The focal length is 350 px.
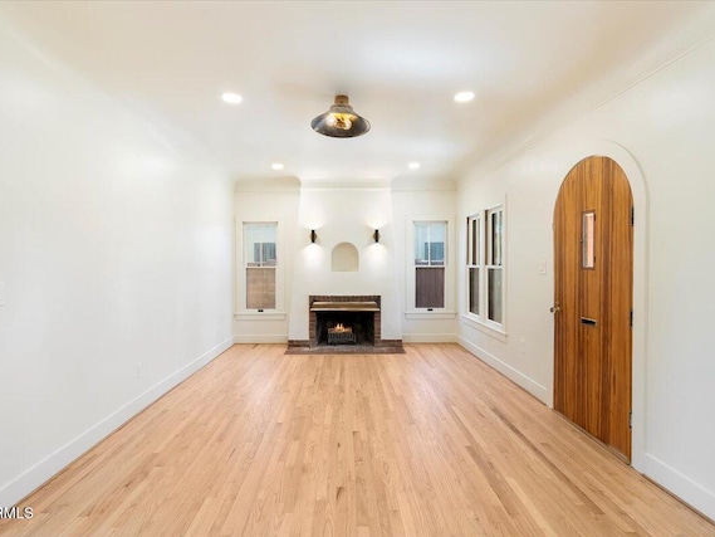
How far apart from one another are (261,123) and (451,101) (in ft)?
5.81

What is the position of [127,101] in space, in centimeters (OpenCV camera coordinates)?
(-190, -138, 286)

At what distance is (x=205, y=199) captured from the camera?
15.3 feet

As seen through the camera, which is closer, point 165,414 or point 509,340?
point 165,414

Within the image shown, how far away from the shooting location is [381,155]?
14.7 ft

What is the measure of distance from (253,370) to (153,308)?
1546 mm

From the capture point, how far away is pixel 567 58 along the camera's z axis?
7.80ft

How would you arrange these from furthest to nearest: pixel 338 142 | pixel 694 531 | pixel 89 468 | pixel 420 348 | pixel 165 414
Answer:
pixel 420 348 → pixel 338 142 → pixel 165 414 → pixel 89 468 → pixel 694 531

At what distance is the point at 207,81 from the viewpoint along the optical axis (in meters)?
2.59

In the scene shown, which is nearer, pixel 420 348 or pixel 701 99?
pixel 701 99

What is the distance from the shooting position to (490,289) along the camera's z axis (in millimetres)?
4950

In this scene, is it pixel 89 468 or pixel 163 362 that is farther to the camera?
pixel 163 362

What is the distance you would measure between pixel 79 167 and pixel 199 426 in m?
2.17

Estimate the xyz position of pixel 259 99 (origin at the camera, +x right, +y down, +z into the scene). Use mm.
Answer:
(-817, -1395, 2906)

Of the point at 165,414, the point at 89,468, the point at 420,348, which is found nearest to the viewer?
the point at 89,468

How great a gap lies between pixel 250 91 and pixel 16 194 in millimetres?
1678

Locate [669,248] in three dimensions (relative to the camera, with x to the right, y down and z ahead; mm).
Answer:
(1850, -119, 2183)

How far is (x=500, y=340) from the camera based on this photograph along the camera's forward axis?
4.42 metres

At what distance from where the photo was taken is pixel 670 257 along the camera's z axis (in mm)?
2175

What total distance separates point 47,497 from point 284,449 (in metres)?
1.38

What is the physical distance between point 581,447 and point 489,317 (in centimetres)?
241

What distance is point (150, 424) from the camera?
2.91m

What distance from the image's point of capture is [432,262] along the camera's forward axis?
20.1 ft
